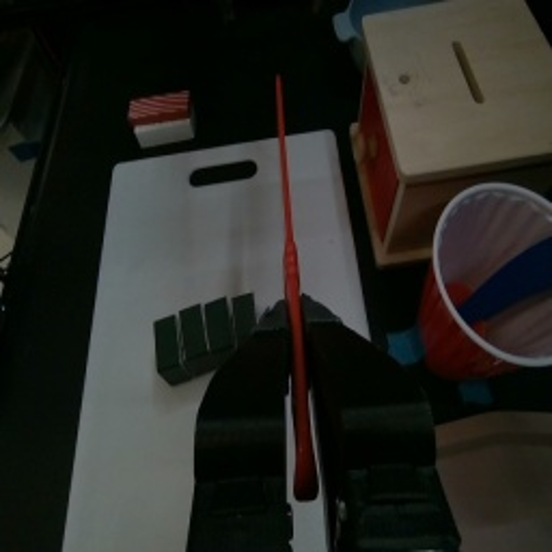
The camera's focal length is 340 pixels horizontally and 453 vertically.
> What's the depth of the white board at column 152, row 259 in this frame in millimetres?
364 mm
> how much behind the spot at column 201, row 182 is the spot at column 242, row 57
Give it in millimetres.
85 mm
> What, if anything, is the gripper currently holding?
A thin red object, seen edge-on
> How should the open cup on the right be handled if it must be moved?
Keep it upright to avoid spilling its contents
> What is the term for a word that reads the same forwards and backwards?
Such a word is called a palindrome.
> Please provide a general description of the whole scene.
A dimly lit dark surface holds a white board with a handle slot, on which several dark green block-like pieces stand in a row. A wooden box with a slot in its top and a cup containing a blue item are on the right, while a small red and white object lies beyond the board. A black gripper extends into the view from below.
